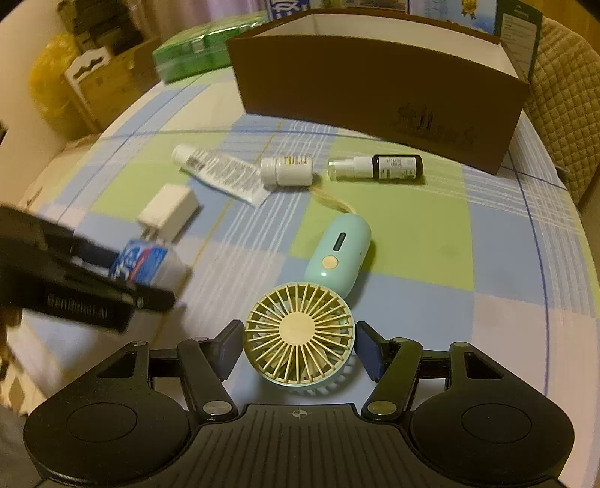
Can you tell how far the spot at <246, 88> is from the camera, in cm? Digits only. 32.3
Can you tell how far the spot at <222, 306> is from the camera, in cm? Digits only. 20.4
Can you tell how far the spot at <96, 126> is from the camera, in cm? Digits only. 107.0
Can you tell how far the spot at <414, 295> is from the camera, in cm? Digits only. 18.9
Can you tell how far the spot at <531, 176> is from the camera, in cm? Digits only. 24.0
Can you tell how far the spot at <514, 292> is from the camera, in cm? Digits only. 17.5
